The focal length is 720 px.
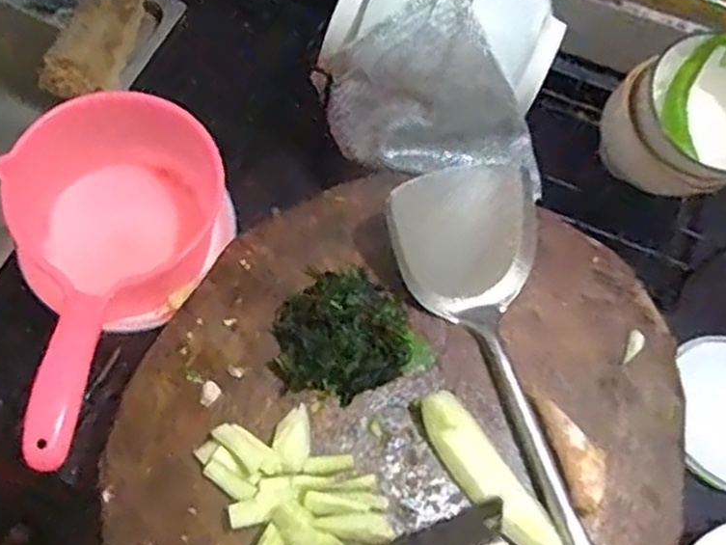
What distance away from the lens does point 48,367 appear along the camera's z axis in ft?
1.451

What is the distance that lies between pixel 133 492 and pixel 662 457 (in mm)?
361

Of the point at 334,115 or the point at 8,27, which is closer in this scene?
the point at 334,115

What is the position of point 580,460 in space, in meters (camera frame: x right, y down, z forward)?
(0.139, 0.124, 0.511)

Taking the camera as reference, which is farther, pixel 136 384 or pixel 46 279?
pixel 46 279

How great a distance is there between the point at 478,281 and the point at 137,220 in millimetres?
325

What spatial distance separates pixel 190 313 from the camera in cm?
52.3

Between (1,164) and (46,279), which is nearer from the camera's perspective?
(1,164)

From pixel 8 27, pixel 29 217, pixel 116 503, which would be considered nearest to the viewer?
pixel 116 503

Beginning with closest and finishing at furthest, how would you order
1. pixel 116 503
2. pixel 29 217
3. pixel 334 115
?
pixel 116 503 < pixel 29 217 < pixel 334 115

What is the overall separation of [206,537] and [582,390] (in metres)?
0.287

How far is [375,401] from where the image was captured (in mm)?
521

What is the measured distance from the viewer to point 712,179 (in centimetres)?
61.1

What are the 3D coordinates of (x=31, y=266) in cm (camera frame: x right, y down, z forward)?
(-28.5, -0.5, 57.8)

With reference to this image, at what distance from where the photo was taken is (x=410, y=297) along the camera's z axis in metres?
0.545

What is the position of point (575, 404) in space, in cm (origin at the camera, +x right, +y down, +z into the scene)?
(14.5, 9.4, 55.0)

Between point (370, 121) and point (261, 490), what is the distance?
311mm

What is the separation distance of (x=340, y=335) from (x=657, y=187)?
295 mm

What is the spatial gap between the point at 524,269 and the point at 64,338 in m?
0.339

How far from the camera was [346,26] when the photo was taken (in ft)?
1.895

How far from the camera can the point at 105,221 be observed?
2.147 feet

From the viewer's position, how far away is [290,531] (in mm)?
456

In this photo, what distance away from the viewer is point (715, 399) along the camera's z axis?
0.653 meters
